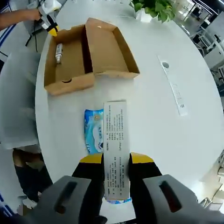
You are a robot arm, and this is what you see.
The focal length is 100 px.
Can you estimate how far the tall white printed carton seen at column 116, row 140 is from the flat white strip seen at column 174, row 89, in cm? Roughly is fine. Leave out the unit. 40
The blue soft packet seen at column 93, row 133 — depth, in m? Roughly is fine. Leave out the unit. 0.27
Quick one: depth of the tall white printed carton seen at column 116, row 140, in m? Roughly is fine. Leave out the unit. 0.10
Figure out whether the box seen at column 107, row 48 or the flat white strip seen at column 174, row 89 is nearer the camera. box
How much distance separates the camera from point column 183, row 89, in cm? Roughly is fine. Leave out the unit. 37
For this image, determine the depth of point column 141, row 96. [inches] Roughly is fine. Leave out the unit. 13
